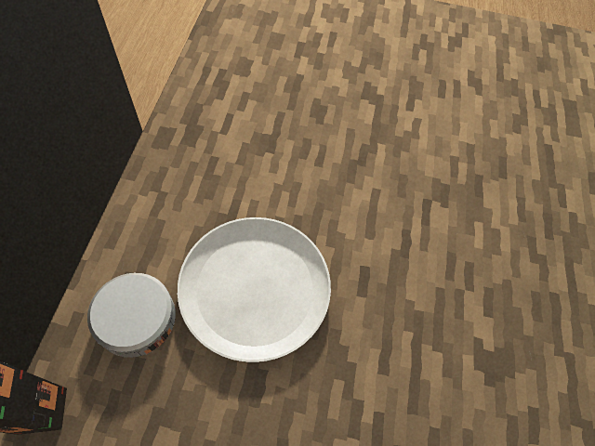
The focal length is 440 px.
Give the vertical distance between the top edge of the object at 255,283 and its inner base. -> 1.4cm
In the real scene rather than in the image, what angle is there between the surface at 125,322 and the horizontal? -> 0 deg
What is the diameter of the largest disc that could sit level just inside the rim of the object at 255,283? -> 16.8cm
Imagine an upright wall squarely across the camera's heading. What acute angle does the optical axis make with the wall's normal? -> 61 deg
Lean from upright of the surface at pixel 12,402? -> 0 deg
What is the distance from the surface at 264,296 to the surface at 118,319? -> 15.7cm
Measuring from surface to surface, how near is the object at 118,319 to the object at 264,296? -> 0.6cm
